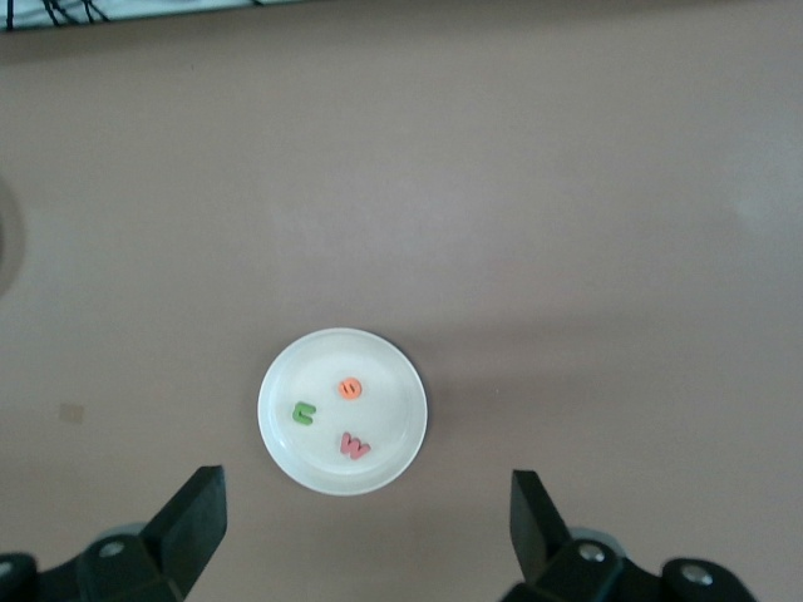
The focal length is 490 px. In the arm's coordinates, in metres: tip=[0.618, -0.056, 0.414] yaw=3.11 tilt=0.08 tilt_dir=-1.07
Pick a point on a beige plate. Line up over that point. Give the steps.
Beige plate: pixel (383, 373)
Going straight down, the gripper lands at: (406, 335)
Error right in the picture ≈ -0.028 m
Error up in the picture ≈ -0.044 m
Picture right, in the arm's axes = (cos(yaw), sin(yaw)) = (cos(3.11), sin(3.11)) = (-1.000, 0.032)
Picture up, in the arm's axes = (-sin(yaw), cos(yaw)) = (-0.032, -1.000)
Move = error right × picture right + error up × picture up = -0.028 × (-1.000, 0.032) + (-0.044) × (-0.032, -1.000) = (0.029, 0.043) m
New position = tip + move = (0.618, -0.056) + (0.029, 0.043) = (0.647, -0.013) m
Distance to move = √(0.029² + 0.043²) = 0.052 m
Lined up already (within 0.02 m)? 0.052 ≥ 0.02, so no
